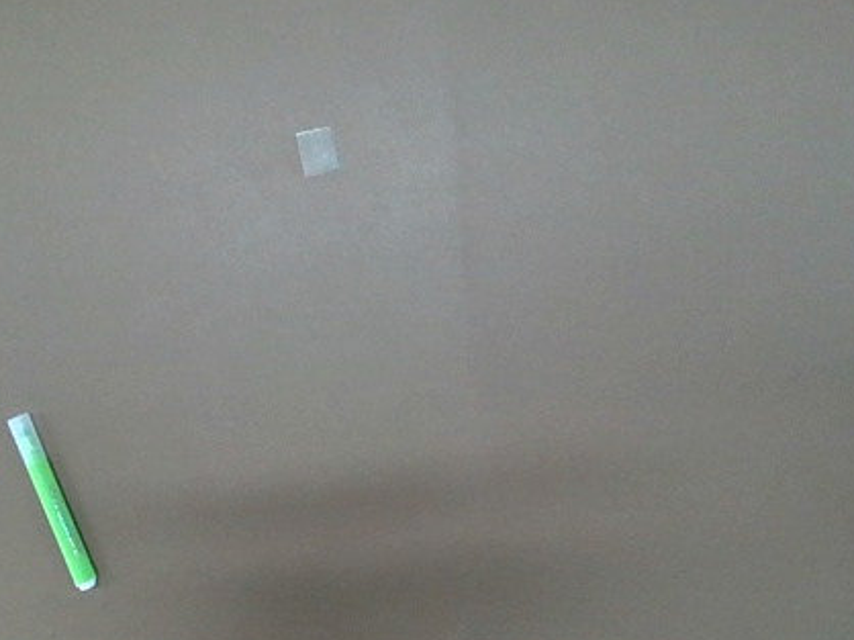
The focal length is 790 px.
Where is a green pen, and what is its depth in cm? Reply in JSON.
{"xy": [43, 477], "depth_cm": 55.9}
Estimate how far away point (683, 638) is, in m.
0.55
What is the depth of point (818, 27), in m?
0.51
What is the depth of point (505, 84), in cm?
52.1
